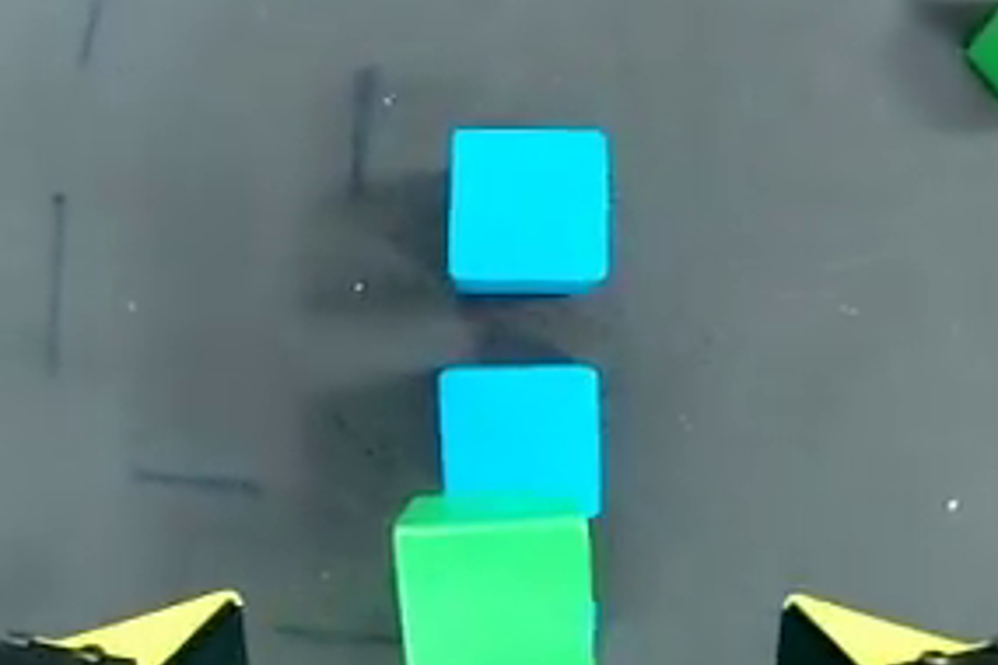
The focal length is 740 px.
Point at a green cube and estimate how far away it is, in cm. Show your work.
Location: (495, 565)
Opposite edges: (401, 600), (589, 585)
Apparent size = √((589 − 401)² + (600 − 585)²) = 189 px
Actual size ≈ 3.0 cm
Depth = focal length × actual size ÷ apparent size = 740 × 3.0 ÷ 189 = 11.7 cm
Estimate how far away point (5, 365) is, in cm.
16.8
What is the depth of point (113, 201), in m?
0.17
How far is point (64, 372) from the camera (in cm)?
16.8
